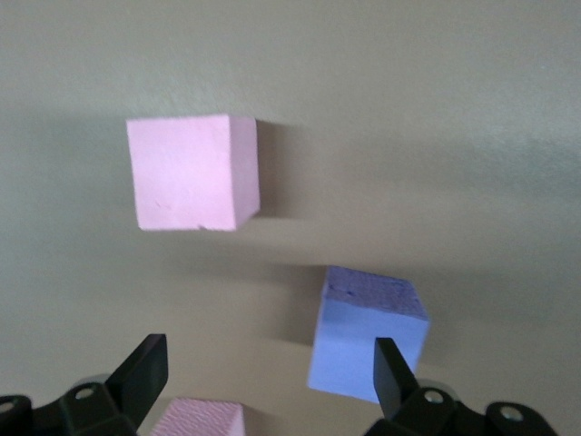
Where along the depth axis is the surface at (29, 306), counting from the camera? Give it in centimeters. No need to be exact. 31 centimeters
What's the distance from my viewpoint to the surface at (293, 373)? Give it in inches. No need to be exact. 11 inches
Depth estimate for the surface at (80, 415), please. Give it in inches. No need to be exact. 4 inches
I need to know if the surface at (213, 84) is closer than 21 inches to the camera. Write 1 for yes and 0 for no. 1
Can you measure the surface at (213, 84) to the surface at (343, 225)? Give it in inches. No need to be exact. 5 inches
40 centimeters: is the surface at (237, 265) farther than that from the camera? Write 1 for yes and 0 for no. 0
